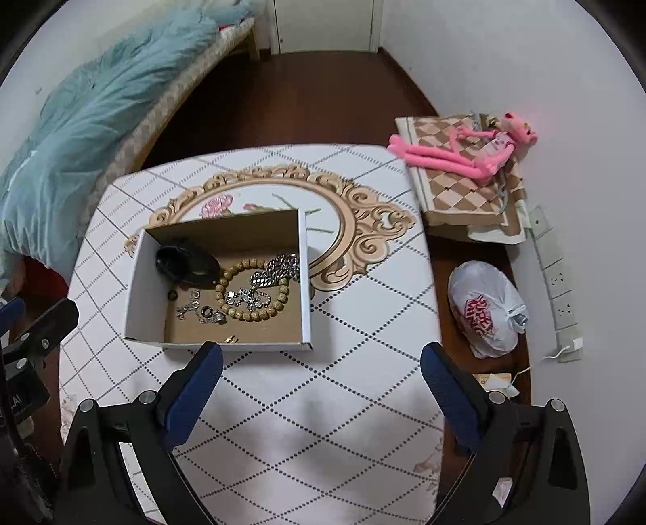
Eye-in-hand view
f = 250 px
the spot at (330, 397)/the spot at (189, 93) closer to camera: the spot at (330, 397)
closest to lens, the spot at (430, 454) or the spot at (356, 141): the spot at (430, 454)
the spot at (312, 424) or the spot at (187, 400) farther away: the spot at (312, 424)
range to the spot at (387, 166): 33.4 cm
